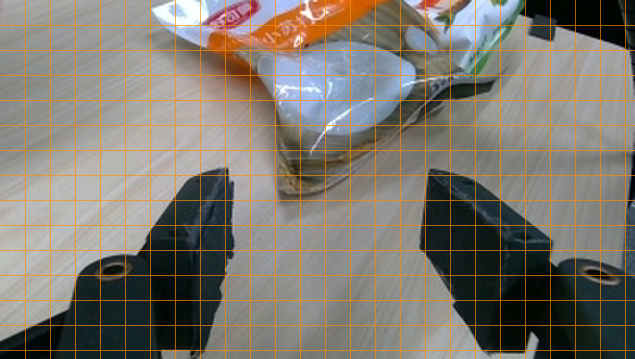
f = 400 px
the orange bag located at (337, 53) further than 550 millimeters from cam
no
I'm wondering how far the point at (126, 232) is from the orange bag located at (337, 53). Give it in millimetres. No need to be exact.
Straight line: 158 millimeters.
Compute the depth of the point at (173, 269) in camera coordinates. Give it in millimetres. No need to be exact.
Depth: 69 millimeters.
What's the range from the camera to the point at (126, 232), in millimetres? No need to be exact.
Its depth is about 181 millimeters.
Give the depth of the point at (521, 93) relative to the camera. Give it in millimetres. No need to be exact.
Close to 297 millimeters.
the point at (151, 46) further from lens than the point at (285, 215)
yes
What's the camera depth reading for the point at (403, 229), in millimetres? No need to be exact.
Estimated at 202 millimeters.
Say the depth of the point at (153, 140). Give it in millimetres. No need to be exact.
It's about 223 millimeters away.
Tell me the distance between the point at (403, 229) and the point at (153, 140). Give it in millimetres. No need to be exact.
Just about 148 millimeters.
